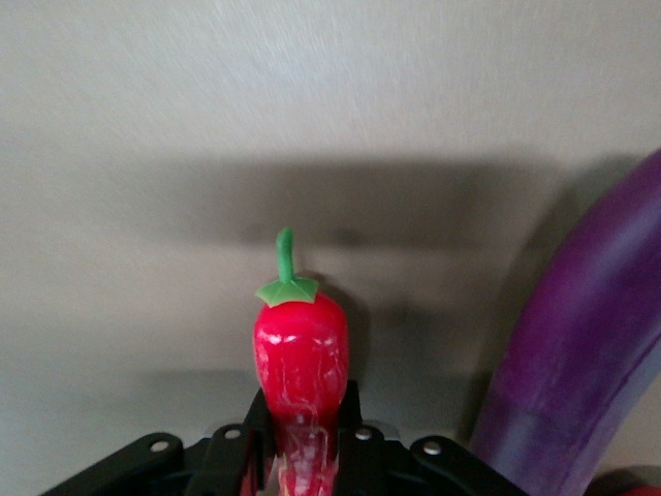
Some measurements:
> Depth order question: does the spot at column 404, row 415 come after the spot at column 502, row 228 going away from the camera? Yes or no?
yes
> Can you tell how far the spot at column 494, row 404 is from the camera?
Somewhere near 14 centimeters.
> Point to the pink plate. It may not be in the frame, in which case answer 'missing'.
missing
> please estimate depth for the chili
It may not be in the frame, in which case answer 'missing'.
About 12 centimeters.
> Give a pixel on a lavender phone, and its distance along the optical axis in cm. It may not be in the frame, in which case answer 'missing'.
missing
